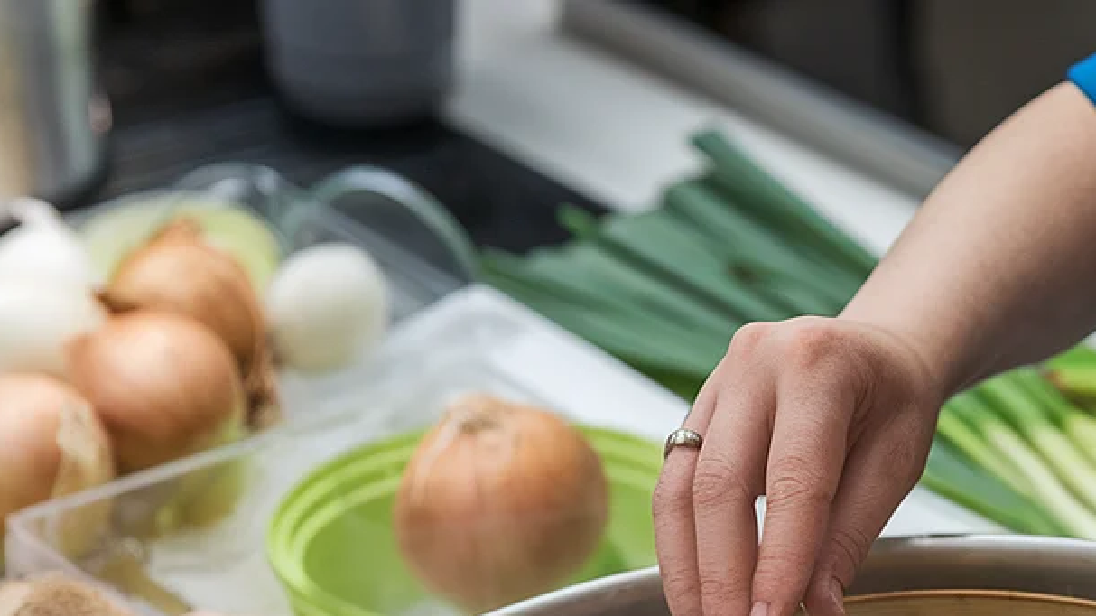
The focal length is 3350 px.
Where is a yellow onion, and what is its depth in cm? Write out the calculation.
Position in the image: (501, 503)
Edge pixels: (407, 560), (593, 448)
Apparent size = √((593 - 407)² + (560 - 448)²) = 217 px
Physical size ≈ 8.6 cm
Distance = focal length · physical size / apparent size = 3350 · 8.6 / 217 = 132.8 cm
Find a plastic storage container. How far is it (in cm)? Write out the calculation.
Position in the image: (255, 476)
Edge pixels: (15, 573), (632, 371)
Apparent size = √((632 - 15)² + (573 - 371)²) = 649 px
Physical size ≈ 26.6 cm
Distance = focal length · physical size / apparent size = 3350 · 26.6 / 649 = 137.3 cm
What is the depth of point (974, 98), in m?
1.906
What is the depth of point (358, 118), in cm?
189.7
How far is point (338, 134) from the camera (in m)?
1.906
